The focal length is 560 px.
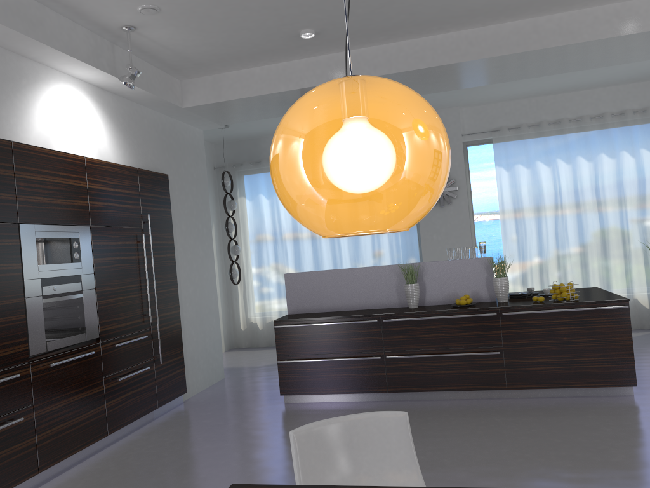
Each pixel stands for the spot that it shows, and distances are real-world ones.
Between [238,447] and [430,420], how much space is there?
5.25 feet

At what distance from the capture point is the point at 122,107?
18.2 feet

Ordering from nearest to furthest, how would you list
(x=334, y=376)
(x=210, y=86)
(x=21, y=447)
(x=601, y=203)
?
(x=21, y=447)
(x=334, y=376)
(x=210, y=86)
(x=601, y=203)

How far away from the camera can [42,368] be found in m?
4.15

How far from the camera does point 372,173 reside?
956 mm

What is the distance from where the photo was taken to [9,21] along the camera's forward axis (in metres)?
3.83

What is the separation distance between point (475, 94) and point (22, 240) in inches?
240

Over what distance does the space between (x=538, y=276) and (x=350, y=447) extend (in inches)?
263

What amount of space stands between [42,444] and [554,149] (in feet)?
24.3

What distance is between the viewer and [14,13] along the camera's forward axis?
387 centimetres

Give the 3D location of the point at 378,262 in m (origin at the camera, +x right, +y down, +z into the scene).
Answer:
(0.84, 0.29, 8.89)

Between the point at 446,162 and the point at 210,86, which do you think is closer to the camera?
the point at 446,162

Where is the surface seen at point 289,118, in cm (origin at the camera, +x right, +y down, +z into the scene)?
(-6, -23, 103)

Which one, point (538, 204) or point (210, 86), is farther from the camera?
point (538, 204)

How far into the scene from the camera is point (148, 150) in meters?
5.96

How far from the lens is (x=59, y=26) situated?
4.32m

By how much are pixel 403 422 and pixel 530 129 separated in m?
7.01

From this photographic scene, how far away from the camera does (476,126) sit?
8578 millimetres

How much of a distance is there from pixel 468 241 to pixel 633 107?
2.98 meters

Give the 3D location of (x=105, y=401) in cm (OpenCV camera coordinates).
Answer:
(-188, 135, 481)

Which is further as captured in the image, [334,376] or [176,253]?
[176,253]

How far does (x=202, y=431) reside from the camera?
16.5 ft

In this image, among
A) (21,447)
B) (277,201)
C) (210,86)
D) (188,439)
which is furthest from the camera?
(277,201)
